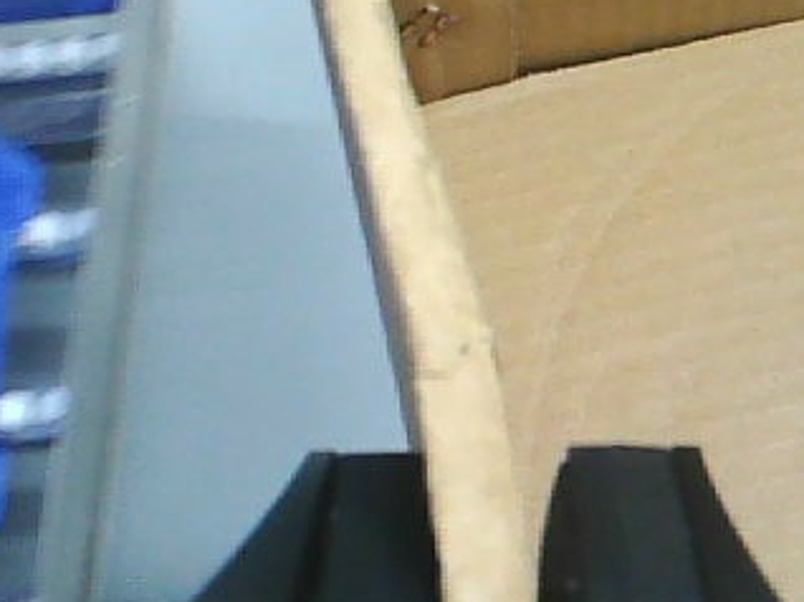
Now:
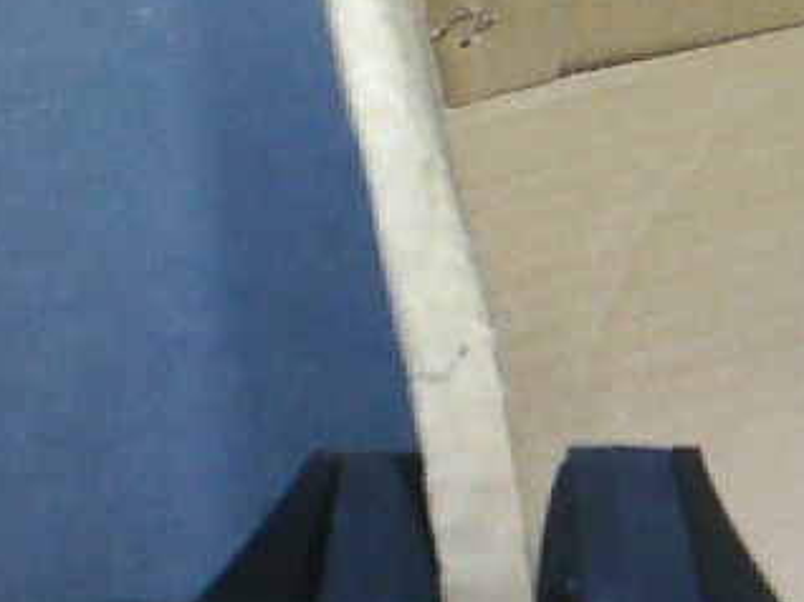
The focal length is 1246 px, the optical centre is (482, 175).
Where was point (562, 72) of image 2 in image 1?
[520, 72]
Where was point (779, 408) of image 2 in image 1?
[737, 406]
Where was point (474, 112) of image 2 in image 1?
[431, 112]
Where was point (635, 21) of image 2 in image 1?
[594, 22]
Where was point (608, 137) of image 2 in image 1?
[566, 138]
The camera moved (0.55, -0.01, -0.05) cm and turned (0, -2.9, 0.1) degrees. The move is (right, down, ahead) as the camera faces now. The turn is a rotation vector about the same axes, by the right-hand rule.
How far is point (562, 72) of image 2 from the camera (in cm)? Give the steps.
Same point in image 1: (520, 72)
Lens distortion: small
Without the rotation = (520, 72) rotated by (0, 2.9, -0.1) degrees = (583, 72)
Disparity in x = 583 - 562 = 21 px
Pixels from centre = 583 - 482 = 101 px
Depth = (focal length · move right - pixels from centre · move ahead) / disparity = (1246 · 0.55 - 101 · (-0.05)) / 21 = (685.3 - (-5.05)) / 21 = 690.35 / 21 = 32.9 cm
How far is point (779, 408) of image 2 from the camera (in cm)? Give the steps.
Same point in image 1: (737, 406)
Lens distortion: small
Without the rotation = (737, 406) rotated by (0, 2.9, -0.1) degrees = (804, 408)
Disparity in x = 804 - 779 = 25 px
Pixels from centre = 804 - 482 = 322 px
Depth = (focal length · move right - pixels from centre · move ahead) / disparity = (1246 · 0.55 - 322 · (-0.05)) / 25 = (685.3 - (-16.1)) / 25 = 701.4 / 25 = 28.1 cm
